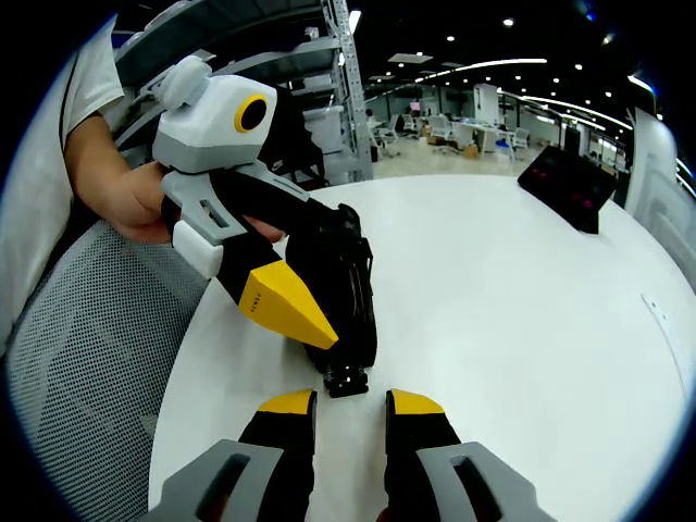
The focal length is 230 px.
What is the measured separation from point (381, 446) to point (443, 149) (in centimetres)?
466.6

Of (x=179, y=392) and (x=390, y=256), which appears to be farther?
(x=390, y=256)

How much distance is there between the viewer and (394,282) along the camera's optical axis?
0.710 feet

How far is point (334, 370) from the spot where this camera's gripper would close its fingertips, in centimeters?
1.8

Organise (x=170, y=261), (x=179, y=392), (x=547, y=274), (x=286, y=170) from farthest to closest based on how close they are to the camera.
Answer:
(x=286, y=170) → (x=170, y=261) → (x=547, y=274) → (x=179, y=392)

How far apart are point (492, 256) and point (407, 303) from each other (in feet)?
0.40

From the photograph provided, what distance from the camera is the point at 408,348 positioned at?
15.9 centimetres

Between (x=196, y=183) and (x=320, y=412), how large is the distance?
6.45 inches

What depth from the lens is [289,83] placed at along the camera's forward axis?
130.3cm

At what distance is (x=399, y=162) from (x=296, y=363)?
3.63 meters

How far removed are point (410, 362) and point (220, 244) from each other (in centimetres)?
14.0

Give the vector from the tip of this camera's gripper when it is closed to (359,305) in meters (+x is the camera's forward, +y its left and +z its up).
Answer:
(0.009, -0.001, 0.045)

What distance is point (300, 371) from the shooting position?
15.7 centimetres

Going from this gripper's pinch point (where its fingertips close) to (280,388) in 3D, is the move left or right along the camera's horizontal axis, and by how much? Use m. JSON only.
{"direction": "left", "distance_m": 0.055}

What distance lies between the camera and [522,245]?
0.746 feet

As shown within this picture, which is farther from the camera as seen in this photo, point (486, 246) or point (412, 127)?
point (412, 127)

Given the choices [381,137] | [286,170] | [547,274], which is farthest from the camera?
[381,137]

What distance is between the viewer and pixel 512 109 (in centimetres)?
336.0

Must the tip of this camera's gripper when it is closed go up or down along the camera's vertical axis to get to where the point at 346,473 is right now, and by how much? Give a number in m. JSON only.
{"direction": "down", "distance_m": 0.050}

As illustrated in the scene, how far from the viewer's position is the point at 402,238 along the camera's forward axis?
27.2 cm

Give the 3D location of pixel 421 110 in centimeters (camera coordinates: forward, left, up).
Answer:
(443.7, -173.9, 411.2)

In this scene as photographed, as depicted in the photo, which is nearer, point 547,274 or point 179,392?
point 179,392

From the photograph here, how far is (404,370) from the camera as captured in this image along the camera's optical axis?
146mm

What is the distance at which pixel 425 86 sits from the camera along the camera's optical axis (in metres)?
4.07

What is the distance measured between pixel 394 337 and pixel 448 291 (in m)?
0.07

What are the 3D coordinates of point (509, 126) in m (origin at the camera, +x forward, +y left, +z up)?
(3.638, -3.773, 3.565)

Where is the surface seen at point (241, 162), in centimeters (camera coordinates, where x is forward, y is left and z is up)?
(13.8, 7.9, 8.2)
